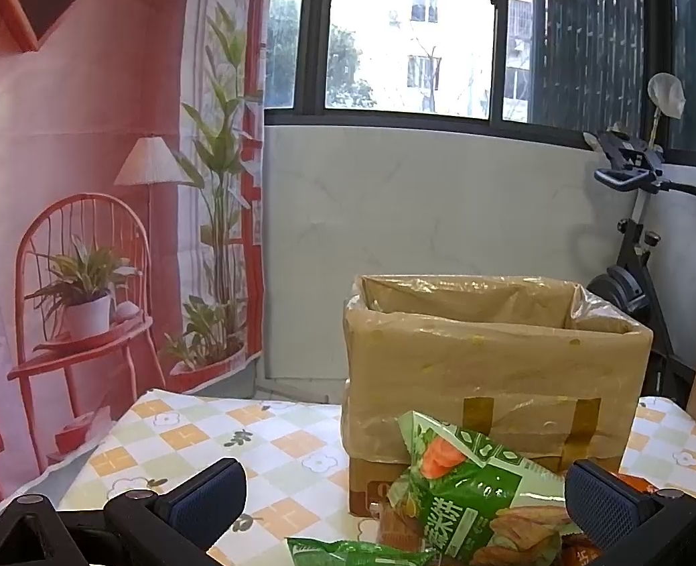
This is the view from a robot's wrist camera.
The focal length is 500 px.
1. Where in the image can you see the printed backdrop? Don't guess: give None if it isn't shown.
[45, 194]
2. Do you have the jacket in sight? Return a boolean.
False
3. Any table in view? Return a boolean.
True
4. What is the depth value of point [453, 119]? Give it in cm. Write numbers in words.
One hundred ninety-one centimetres
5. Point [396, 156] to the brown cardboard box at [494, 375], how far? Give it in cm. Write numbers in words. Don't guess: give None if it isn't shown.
One hundred forty-nine centimetres
